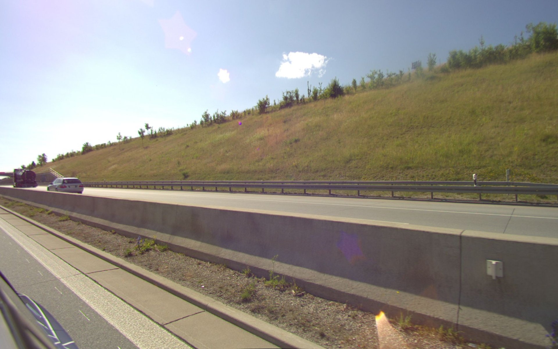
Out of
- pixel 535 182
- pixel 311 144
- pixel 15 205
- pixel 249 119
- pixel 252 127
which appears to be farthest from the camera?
pixel 249 119

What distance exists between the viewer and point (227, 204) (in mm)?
14438

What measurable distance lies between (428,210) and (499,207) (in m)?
3.42

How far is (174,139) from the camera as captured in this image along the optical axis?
73.4m

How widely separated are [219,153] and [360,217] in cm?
3301

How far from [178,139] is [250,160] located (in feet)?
145

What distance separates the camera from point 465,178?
16.1 m

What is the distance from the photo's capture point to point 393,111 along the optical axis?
3098 cm

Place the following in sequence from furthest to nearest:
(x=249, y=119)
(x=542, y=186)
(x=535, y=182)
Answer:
(x=249, y=119) → (x=535, y=182) → (x=542, y=186)

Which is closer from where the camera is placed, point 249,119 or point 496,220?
point 496,220

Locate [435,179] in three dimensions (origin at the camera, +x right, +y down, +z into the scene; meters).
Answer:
(9.36, 0.36, 16.88)

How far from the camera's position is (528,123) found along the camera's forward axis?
1859 centimetres

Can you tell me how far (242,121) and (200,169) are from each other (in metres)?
26.0

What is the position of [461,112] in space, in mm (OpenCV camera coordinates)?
(15620, -4948, 24239)

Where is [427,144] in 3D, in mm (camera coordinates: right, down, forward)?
(11020, -1986, 20851)

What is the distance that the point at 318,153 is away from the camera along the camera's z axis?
87.3 ft

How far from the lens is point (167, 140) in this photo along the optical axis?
3017 inches

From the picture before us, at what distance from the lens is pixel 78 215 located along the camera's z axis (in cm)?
971

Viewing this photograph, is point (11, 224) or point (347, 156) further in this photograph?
point (347, 156)

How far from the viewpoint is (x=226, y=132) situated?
55747 millimetres

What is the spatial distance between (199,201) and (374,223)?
10906 millimetres

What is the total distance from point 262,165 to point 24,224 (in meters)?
20.4

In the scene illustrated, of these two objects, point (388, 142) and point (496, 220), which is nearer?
point (496, 220)
